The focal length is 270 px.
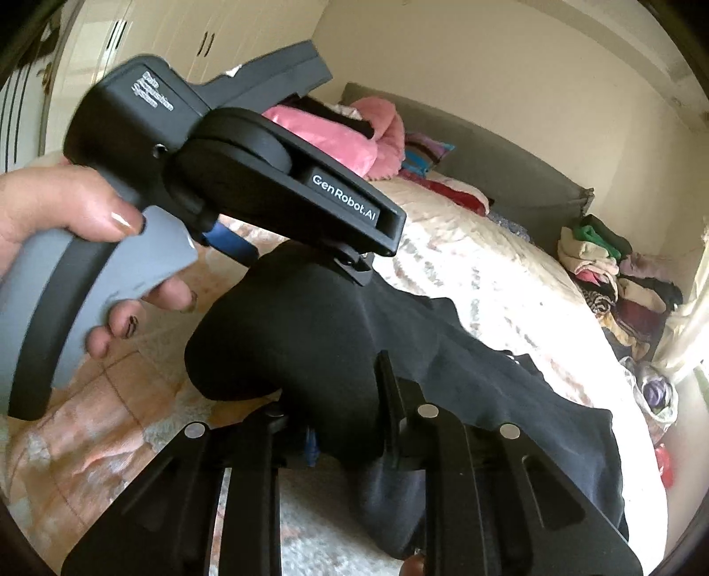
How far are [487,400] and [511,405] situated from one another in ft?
0.113

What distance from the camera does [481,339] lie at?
0.299 m

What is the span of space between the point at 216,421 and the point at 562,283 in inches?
47.22

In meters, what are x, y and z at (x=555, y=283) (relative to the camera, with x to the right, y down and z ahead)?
(0.769, -0.026, 0.820)

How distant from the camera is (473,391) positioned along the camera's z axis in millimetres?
186

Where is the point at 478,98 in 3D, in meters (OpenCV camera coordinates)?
(0.994, -1.512, 1.573)

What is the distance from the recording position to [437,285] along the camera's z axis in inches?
14.69

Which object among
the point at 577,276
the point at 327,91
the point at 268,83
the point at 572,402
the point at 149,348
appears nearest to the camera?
the point at 268,83

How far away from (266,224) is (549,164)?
229.3cm

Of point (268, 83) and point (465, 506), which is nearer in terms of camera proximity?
point (465, 506)

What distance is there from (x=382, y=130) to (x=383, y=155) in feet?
1.596

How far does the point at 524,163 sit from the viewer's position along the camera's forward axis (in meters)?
1.498

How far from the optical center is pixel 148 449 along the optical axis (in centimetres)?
9.2

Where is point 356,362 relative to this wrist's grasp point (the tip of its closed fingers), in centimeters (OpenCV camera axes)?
(0.1, -1.0, -3.2)

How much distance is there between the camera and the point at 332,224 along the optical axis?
0.096m

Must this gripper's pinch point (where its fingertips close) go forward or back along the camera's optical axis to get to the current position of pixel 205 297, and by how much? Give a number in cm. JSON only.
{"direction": "forward", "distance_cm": 7.3}

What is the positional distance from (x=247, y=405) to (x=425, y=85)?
2.426 metres

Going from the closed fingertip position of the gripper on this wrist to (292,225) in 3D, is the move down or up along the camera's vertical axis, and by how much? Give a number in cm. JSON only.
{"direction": "up", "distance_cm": 6.3}

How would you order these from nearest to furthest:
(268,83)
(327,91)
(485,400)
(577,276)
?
(268,83), (485,400), (577,276), (327,91)

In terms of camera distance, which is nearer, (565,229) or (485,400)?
(485,400)

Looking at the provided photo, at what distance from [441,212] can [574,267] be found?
963 mm

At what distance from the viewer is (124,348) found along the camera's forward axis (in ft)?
0.417

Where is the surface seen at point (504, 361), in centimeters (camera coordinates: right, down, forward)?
(15.3, 7.1, 23.6)

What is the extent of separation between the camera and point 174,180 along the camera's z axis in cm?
7.0

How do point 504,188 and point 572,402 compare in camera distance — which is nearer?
point 572,402

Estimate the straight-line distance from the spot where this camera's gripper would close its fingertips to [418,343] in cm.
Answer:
10.2

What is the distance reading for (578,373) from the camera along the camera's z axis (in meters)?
0.313
